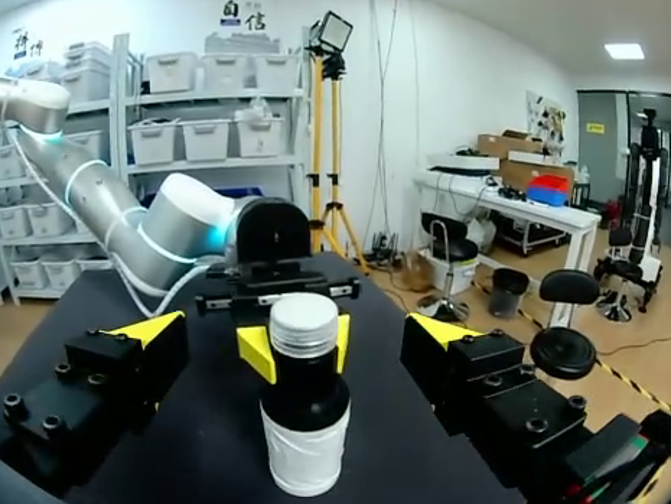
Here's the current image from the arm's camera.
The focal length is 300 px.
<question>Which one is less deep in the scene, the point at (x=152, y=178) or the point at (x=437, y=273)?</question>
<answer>the point at (x=152, y=178)</answer>
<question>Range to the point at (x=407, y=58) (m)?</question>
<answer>Approximately 2.18 m.</answer>
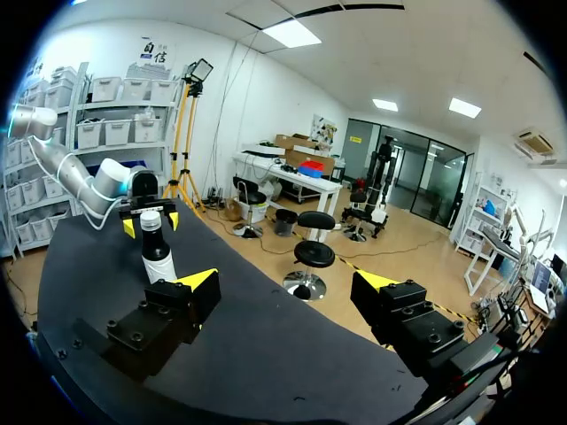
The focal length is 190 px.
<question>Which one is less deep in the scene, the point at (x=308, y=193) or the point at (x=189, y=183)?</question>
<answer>the point at (x=189, y=183)</answer>
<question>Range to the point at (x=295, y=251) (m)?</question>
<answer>Approximately 1.34 m.</answer>
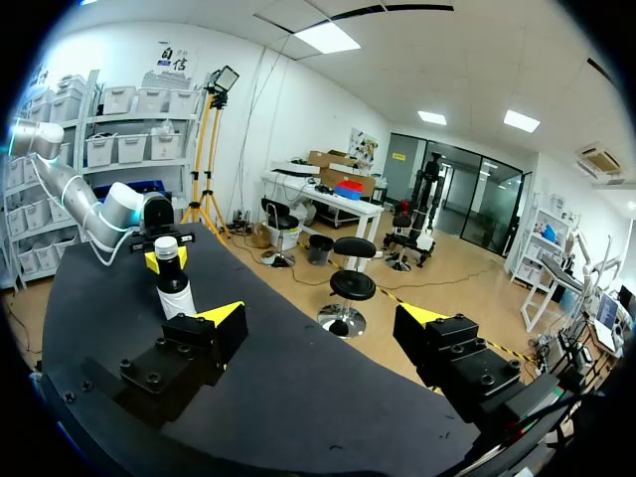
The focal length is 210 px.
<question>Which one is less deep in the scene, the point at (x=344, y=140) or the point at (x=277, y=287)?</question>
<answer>the point at (x=277, y=287)</answer>
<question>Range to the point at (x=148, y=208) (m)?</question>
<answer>Approximately 0.28 m.</answer>
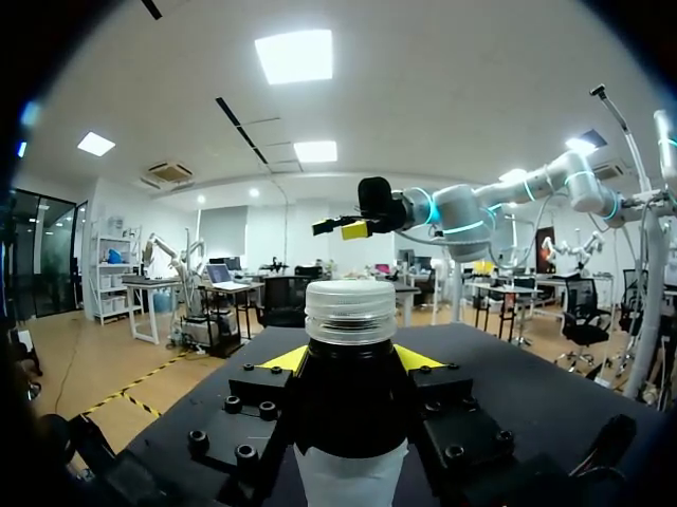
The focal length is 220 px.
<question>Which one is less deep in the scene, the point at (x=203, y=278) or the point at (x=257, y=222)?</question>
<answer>the point at (x=203, y=278)</answer>
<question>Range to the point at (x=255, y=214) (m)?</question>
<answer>Approximately 4.84 m.</answer>
